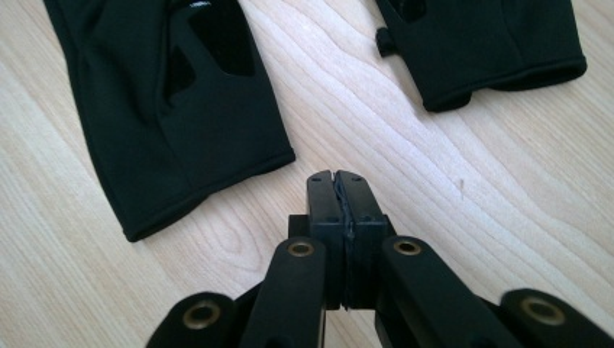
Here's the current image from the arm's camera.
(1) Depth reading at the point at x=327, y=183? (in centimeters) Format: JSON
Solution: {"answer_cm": 10.1}
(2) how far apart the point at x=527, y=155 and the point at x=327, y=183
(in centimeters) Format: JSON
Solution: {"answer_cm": 12.2}
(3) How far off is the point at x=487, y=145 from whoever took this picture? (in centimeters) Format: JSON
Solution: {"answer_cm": 16.1}
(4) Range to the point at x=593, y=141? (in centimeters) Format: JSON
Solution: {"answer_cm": 16.0}
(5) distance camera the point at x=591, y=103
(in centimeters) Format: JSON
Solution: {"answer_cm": 16.4}
